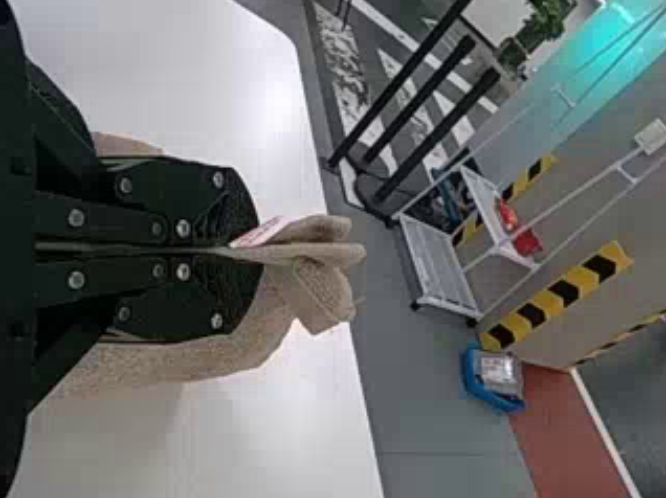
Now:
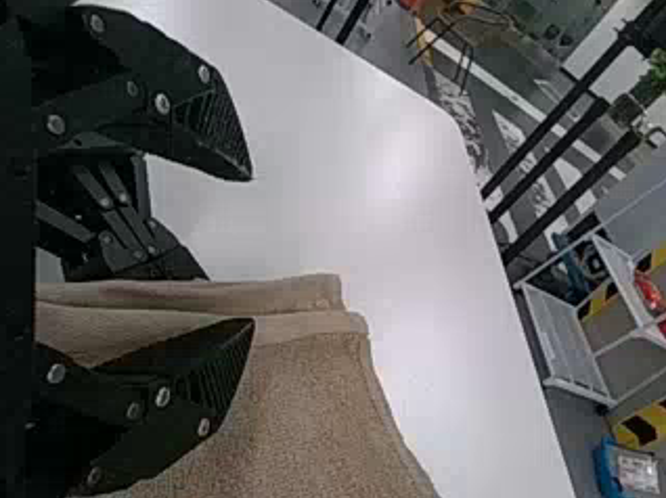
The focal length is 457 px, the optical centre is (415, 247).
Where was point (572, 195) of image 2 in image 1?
[446, 126]
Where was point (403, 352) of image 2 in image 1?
hidden
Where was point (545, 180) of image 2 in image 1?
[426, 114]
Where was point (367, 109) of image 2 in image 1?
[190, 22]
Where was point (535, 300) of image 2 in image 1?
[411, 229]
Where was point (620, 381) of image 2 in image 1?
[486, 296]
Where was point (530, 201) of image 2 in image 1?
[411, 134]
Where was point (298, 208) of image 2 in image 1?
[103, 100]
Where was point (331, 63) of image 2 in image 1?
out of view
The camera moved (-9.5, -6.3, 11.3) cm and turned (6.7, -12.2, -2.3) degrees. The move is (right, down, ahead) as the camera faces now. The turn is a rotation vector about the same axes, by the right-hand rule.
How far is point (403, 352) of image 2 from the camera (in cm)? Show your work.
Same point in image 1: hidden, so can't triangulate
Depth by eye ≈ 34.4 cm
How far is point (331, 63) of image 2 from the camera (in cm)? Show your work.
Same point in image 1: out of view, so can't triangulate
Depth by eye ≈ 62.4 cm
